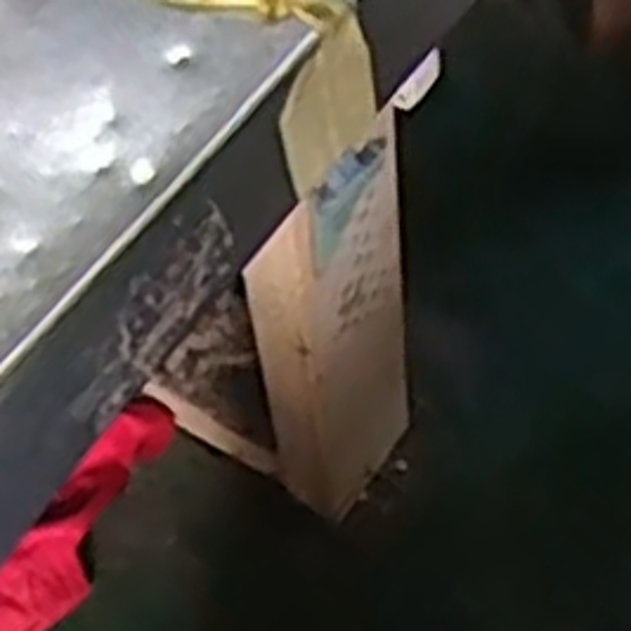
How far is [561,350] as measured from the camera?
1161 mm

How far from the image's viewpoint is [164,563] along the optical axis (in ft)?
3.552

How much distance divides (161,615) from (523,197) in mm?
453

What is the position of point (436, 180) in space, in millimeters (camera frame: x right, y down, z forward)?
(100, -112, 1214)

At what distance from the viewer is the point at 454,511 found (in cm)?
109.5

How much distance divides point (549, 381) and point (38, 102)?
2.554 feet

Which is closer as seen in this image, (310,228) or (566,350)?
(310,228)

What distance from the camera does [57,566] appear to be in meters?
1.078

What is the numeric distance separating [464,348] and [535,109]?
0.809 feet

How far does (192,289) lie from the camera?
424mm

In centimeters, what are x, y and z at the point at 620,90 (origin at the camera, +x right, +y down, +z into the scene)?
(27.1, -20.0, 128.4)

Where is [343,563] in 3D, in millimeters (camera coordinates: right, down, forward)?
(21, 178, 1067)

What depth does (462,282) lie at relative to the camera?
46.55 inches

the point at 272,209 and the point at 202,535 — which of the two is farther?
the point at 202,535

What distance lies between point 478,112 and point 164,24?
83.6cm

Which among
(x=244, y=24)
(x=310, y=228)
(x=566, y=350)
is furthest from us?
(x=566, y=350)

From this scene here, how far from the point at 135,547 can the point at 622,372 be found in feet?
1.306

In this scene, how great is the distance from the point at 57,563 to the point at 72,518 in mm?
34

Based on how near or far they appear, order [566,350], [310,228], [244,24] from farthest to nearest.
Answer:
[566,350] > [310,228] > [244,24]

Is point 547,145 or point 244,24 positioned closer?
point 244,24

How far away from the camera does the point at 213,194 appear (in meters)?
0.421

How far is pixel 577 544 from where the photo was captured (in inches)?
42.38

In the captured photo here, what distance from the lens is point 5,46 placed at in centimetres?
43.9
